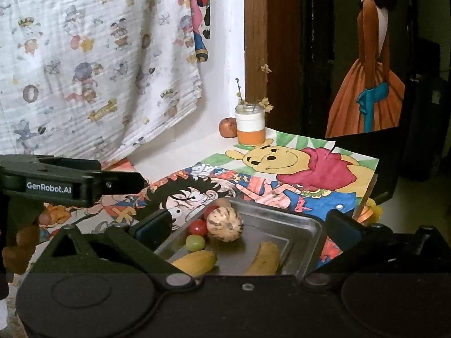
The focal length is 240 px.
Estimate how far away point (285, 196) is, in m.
0.431
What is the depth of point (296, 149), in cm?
63.2
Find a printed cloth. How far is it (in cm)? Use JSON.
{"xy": [87, 45], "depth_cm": 35.9}
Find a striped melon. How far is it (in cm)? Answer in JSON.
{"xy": [225, 224], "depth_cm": 32.4}
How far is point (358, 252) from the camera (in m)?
0.067
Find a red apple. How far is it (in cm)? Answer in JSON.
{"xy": [228, 127], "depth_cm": 71.7}
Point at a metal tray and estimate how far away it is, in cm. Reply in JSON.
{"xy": [305, 226], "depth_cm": 35.8}
